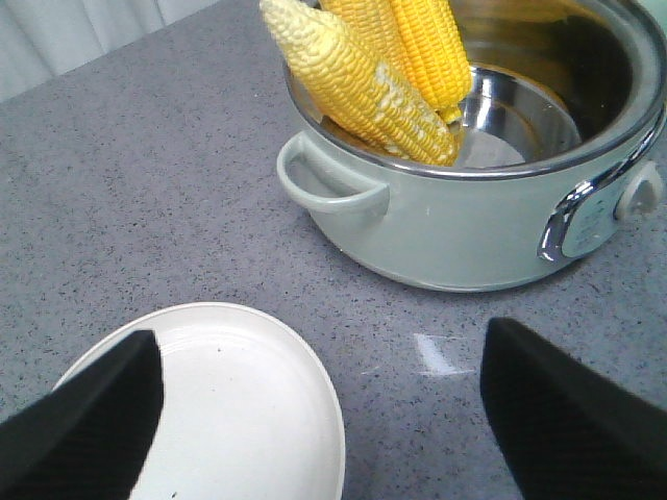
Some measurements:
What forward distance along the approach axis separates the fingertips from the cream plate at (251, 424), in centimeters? The cream plate at (251, 424) is 15.5cm ahead.
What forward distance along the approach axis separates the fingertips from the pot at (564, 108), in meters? 0.289m or so.
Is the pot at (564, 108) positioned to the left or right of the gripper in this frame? The pot at (564, 108)? right.
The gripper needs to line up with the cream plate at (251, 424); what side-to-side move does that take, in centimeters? Should be 4.1cm to the left.
